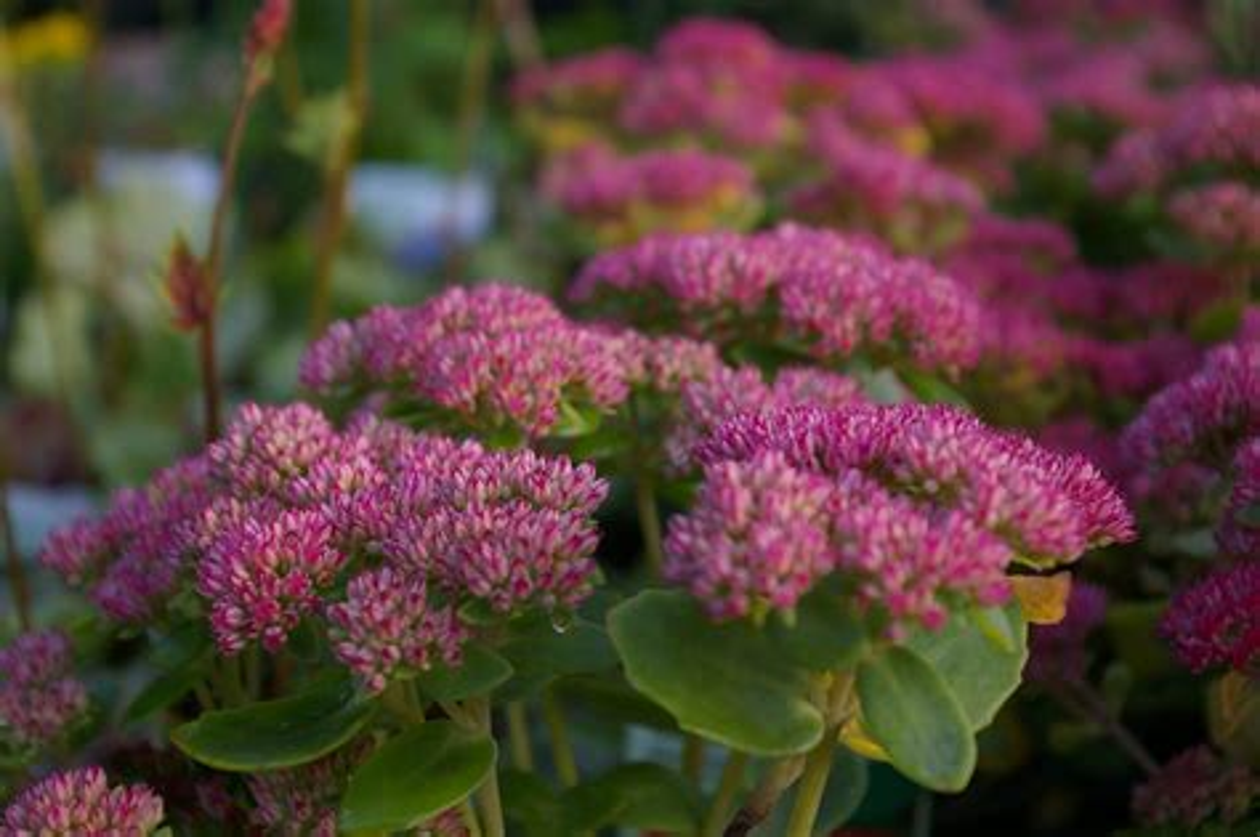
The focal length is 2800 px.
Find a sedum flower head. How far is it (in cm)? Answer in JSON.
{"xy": [790, 293], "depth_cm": 79.4}
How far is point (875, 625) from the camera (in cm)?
61.8
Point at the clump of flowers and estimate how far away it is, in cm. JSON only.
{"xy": [349, 516], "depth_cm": 66.1}
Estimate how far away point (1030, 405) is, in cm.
92.3
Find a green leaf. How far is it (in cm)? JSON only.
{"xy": [716, 673], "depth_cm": 62.5}
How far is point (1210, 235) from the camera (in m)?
0.947
